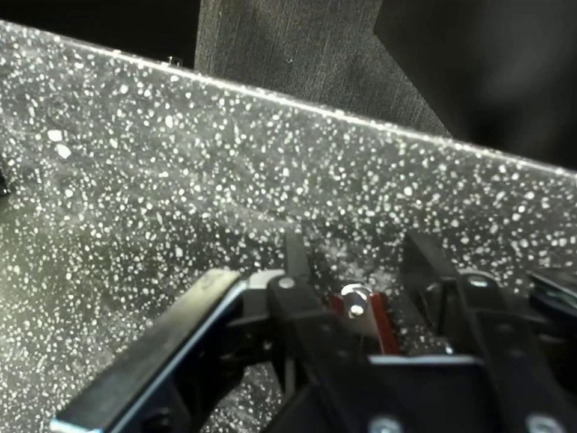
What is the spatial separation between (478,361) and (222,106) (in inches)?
5.19

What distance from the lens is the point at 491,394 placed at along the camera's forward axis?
3.30 inches

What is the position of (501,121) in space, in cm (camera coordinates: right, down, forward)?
(37.1, -16.6, 77.3)

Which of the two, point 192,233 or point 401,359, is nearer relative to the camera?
point 401,359

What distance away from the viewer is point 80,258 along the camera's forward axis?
0.684 ft

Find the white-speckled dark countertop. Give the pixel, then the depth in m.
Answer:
(139, 180), 0.194 m

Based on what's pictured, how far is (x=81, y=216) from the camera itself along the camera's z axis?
20.3 centimetres

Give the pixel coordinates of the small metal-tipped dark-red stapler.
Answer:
(381, 319)

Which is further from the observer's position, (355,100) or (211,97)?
(355,100)

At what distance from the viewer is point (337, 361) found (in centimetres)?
8.6

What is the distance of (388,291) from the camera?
18.1 centimetres

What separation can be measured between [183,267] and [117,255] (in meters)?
0.033

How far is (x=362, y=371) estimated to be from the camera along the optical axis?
0.268ft

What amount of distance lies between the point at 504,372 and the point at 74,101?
0.618 feet

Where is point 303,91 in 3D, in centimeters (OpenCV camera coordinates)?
(3.5, -28.5, 100.2)

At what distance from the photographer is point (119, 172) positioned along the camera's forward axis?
0.638 feet

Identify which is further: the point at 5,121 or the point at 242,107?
the point at 5,121

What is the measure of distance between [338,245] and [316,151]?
0.039 m

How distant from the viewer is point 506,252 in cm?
16.8
